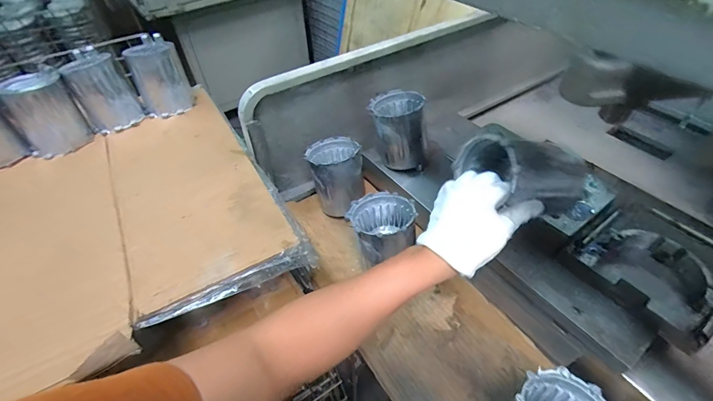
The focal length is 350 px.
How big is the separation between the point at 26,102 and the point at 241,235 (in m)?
0.450

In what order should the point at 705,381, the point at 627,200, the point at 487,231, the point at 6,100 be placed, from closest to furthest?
1. the point at 487,231
2. the point at 705,381
3. the point at 627,200
4. the point at 6,100

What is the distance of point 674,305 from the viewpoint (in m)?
0.392

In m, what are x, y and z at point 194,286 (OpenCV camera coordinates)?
(-0.193, 0.102, 0.418)

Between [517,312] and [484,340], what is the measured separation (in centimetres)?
6.5

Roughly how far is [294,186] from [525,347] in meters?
0.495

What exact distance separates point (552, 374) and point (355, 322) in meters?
0.205

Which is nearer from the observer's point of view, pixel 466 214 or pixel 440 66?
pixel 466 214

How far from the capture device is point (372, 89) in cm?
69.7

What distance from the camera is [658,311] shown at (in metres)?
0.390

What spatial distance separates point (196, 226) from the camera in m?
0.495

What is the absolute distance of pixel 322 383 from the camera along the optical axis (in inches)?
32.05

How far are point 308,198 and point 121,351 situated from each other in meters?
0.417

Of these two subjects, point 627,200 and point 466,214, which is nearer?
point 466,214

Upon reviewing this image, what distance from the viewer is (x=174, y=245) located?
47.4 centimetres

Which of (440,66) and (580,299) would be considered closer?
(580,299)

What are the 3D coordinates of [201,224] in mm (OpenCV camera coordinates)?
(-220, 34, 498)

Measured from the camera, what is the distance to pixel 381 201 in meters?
0.537

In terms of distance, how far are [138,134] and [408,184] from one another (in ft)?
1.609

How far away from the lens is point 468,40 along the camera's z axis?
75.0 centimetres

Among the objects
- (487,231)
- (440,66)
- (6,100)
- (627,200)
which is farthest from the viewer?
(440,66)

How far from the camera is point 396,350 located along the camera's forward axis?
1.570ft

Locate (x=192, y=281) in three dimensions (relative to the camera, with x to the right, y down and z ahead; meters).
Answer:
(-0.197, 0.098, 0.423)
